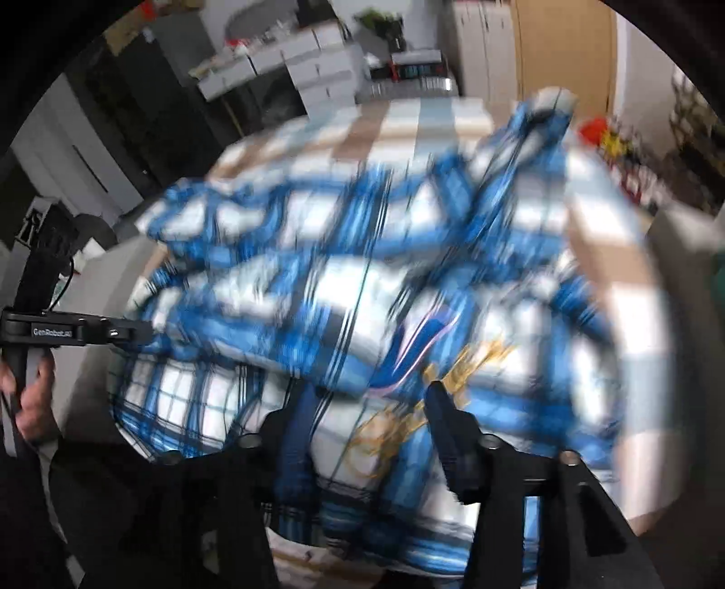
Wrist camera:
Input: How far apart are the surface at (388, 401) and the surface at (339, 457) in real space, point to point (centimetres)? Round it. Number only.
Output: 4
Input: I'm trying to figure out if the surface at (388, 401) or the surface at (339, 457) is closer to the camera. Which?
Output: surface at (339, 457)
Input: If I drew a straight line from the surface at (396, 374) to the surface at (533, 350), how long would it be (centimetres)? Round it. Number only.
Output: 9
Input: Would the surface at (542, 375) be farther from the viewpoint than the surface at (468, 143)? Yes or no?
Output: no
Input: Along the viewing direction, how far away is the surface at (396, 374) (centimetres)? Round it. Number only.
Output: 17
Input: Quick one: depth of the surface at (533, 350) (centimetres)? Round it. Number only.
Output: 15
